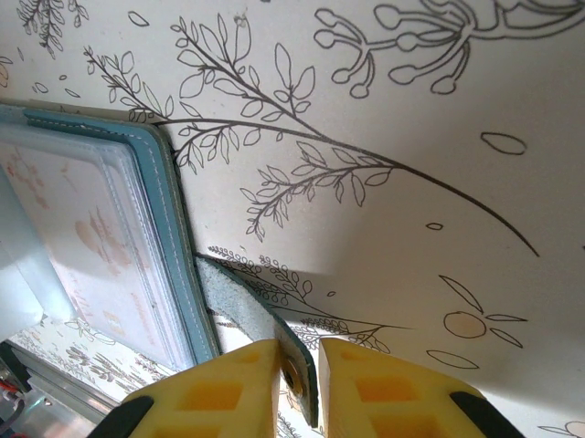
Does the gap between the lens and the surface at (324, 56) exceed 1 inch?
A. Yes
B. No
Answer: A.
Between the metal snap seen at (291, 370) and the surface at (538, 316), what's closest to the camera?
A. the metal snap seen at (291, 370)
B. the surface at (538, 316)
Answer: B.
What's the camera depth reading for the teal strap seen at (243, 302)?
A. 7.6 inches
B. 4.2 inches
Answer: B.
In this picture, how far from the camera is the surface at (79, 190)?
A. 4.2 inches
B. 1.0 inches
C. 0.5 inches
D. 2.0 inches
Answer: A.
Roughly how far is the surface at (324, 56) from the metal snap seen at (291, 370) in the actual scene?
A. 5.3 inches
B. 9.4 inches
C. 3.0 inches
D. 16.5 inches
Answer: C.
